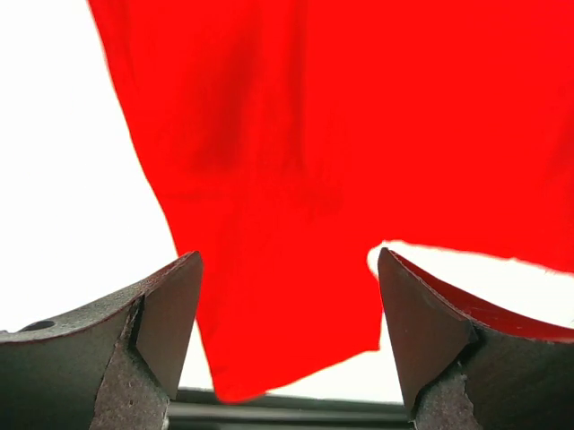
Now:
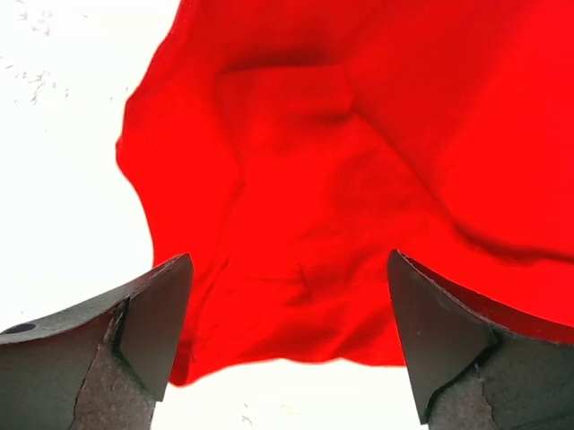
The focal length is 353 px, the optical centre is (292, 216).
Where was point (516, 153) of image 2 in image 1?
out of view
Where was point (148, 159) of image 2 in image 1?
out of view
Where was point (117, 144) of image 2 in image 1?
out of view
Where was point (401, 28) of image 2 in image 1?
out of view
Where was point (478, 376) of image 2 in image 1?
on the gripper
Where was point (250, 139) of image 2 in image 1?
out of view
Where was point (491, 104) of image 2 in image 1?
out of view
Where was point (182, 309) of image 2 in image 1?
on the gripper
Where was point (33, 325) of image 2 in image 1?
on the gripper
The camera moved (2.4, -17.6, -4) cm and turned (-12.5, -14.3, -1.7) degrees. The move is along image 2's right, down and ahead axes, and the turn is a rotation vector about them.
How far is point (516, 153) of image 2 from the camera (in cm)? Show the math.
Same point in image 1: out of view, so can't triangulate
Depth by eye ≈ 21.8 cm
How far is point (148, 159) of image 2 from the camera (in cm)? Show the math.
Same point in image 1: out of view, so can't triangulate
Depth by eye ≈ 20.9 cm
